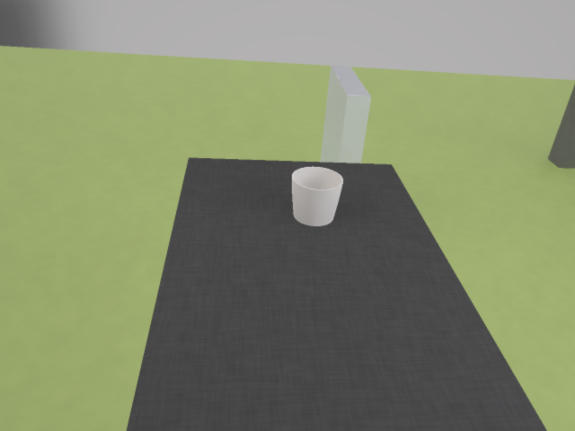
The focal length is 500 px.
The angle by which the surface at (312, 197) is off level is 85 deg.
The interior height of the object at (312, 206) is 0.086 m.
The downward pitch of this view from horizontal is 31 deg.
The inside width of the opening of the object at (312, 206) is 0.105 m.
